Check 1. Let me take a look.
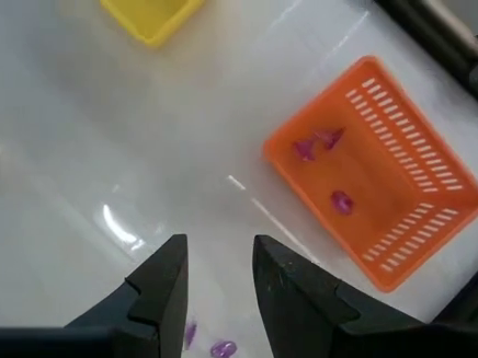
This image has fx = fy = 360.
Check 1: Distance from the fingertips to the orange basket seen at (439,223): 26.2 centimeters.
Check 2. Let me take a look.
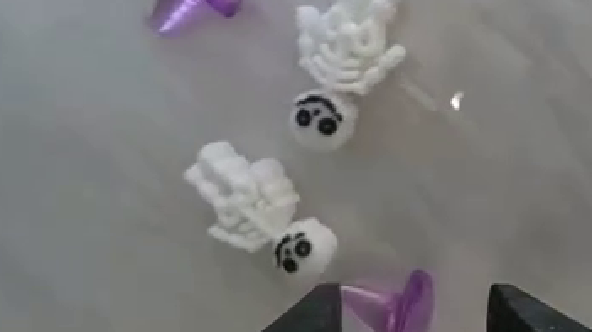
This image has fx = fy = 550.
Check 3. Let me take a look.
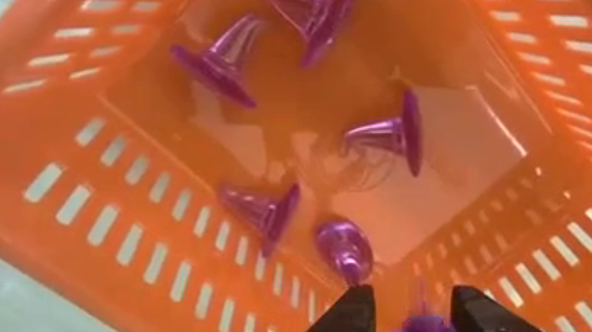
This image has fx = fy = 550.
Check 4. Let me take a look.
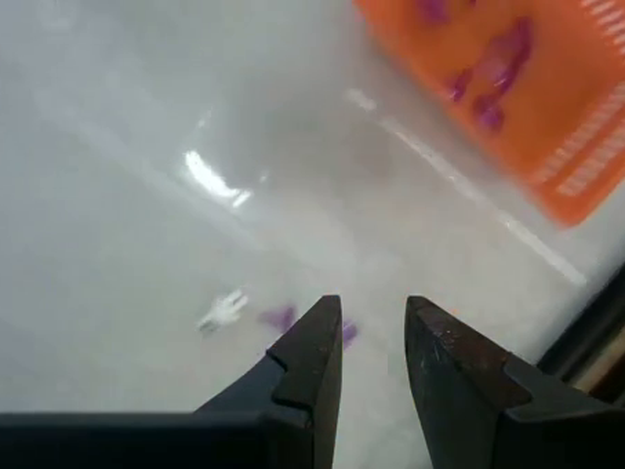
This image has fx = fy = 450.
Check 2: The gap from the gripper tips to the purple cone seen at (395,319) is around 1.2 centimeters.
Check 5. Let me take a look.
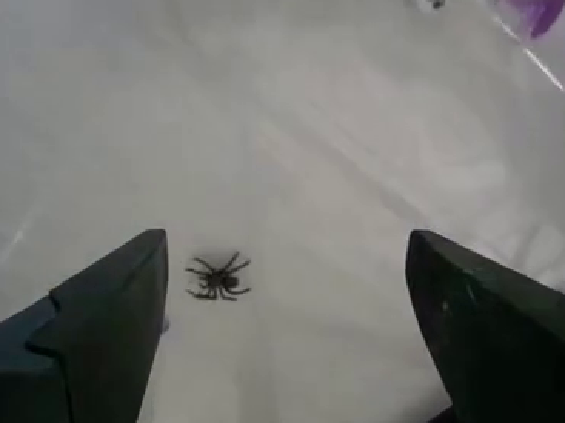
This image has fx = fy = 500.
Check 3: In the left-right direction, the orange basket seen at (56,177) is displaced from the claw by 7.7 centimeters to the left.
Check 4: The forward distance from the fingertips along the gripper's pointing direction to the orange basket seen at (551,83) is 17.6 centimeters.
